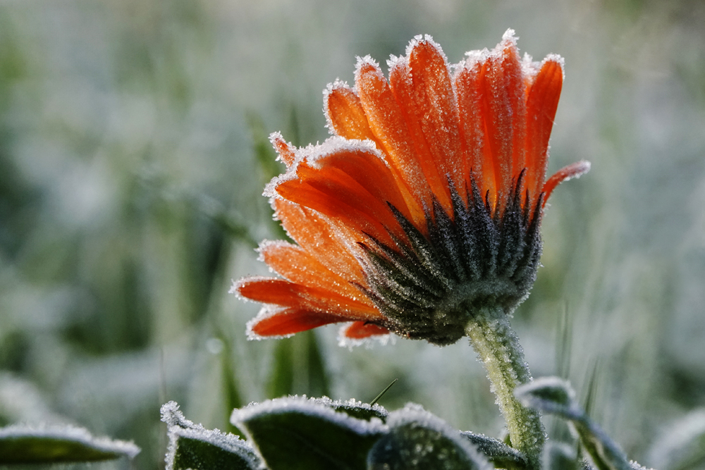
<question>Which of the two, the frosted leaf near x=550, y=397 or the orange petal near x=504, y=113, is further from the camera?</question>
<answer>The orange petal.</answer>
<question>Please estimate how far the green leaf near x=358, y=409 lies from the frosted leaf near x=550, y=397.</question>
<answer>~2.3 cm.</answer>
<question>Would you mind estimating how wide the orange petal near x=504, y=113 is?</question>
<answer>~0.5 cm.</answer>
